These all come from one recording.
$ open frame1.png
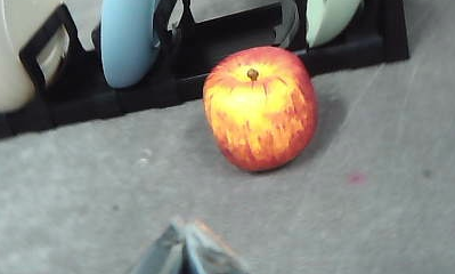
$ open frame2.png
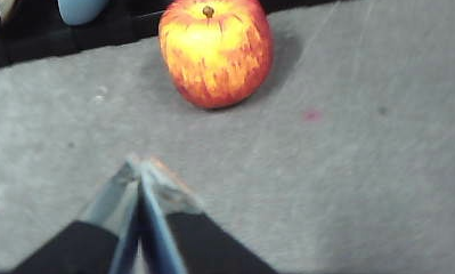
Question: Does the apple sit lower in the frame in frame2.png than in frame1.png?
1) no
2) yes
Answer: 1

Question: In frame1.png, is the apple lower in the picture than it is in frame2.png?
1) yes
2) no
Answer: 1

